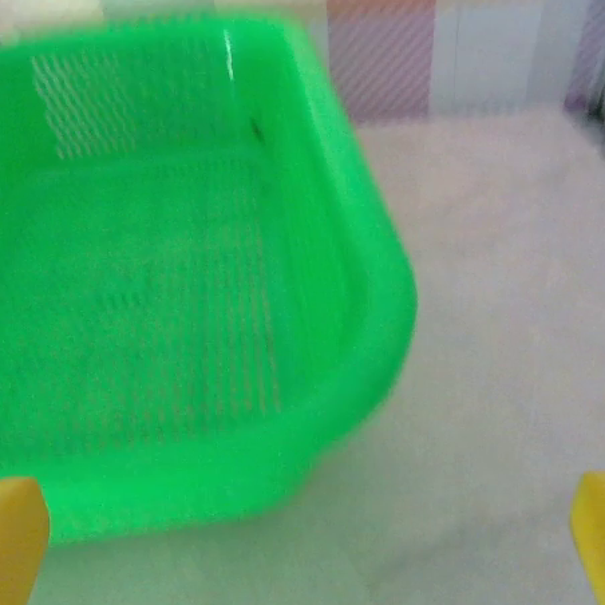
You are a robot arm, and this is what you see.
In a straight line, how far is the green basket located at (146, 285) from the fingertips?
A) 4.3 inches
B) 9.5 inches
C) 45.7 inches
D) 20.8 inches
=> B
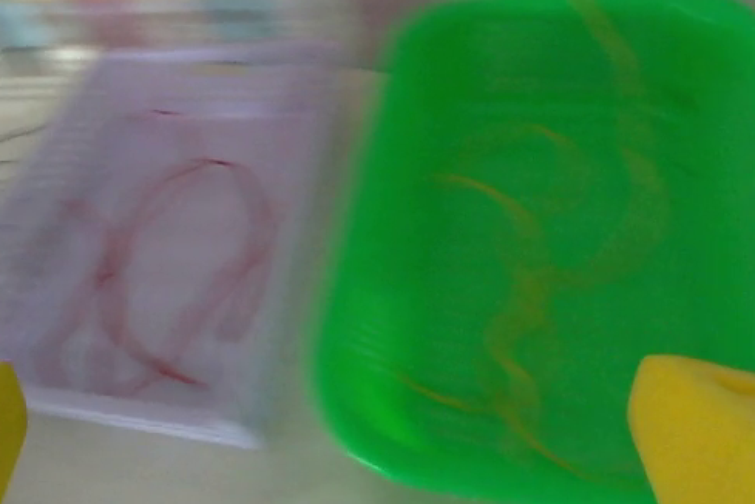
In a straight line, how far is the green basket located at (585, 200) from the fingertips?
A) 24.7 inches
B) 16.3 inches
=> B
